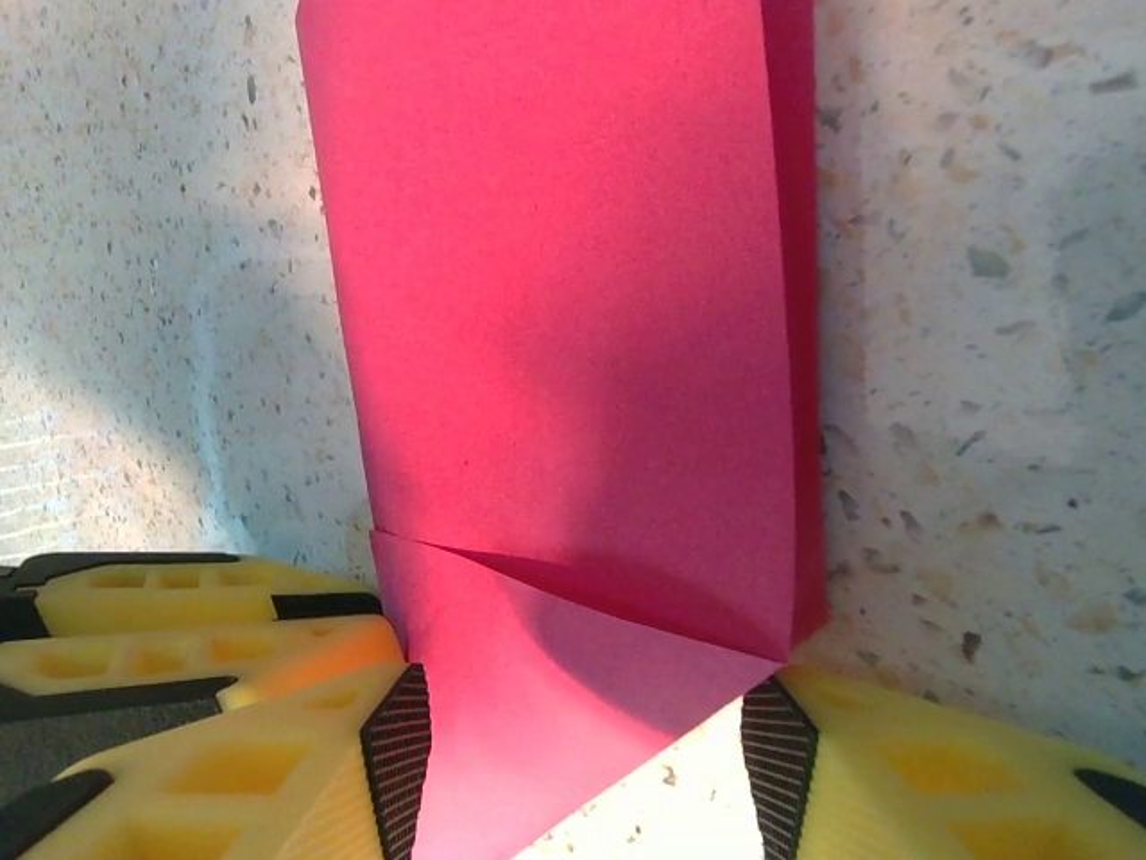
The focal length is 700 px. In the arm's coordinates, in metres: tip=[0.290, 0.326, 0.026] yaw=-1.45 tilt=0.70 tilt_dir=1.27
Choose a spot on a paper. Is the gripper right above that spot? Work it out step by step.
Paper: at (575, 278)
Where the gripper would land: (630, 665)
Offset right in the picture ≈ -0.009 m
Offset up in the picture ≈ 0.054 m
Picture right, in the arm's axes = (cos(yaw), sin(yaw)) = (cos(-1.45), sin(-1.45)) = (0.121, -0.993)
Picture up, in the arm's axes = (-sin(yaw), cos(yaw)) = (0.993, 0.121)
Move = offset right × picture right + offset up × picture up = -0.009 × (0.121, -0.993) + 0.054 × (0.993, 0.121) = (0.053, 0.015) m
Goal = tip + move = (0.290, 0.326) + (0.053, 0.015) = (0.343, 0.341) m
Distance to move = √(0.053² + 0.015²) = 0.055 m
Lined up (within 0.02 m)? 0.055 ≥ 0.02, so no
